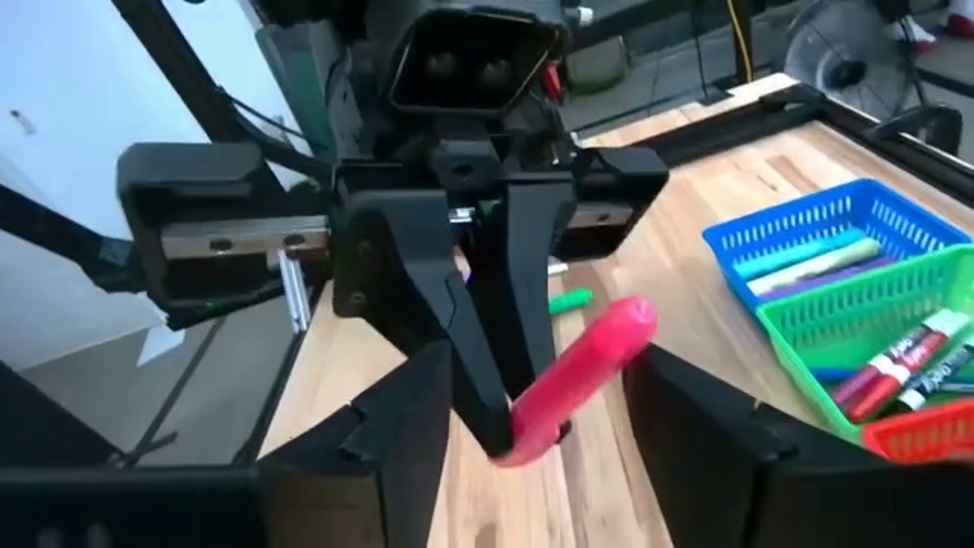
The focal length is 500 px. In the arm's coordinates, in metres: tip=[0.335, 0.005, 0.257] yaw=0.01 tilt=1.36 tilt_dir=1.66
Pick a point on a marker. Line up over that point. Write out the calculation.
Marker: pixel (586, 378)
Going straight down, the gripper lands at: (552, 377)
Gap right in the image ~ 0.008 m
Gap up in the image ~ -0.009 m
Image right, in the arm's axes = (cos(yaw), sin(yaw)) = (cos(0.01), sin(0.01)) = (1.000, 0.010)
Image up, in the arm's axes = (-sin(yaw), cos(yaw)) = (-0.010, 1.000)
Move = gap right * image right + gap up * image up = 0.008 * (1.000, 0.010) + (-0.009) * (-0.010, 1.000) = (0.008, -0.009) m
Target = tip + move = (0.335, 0.005) + (0.008, -0.009) = (0.343, -0.004) m
Distance to move = sqrt(0.008**2 + (-0.009)**2) = 0.012 m
Lined up already (within 0.02 m)? 0.012 < 0.02, so yes
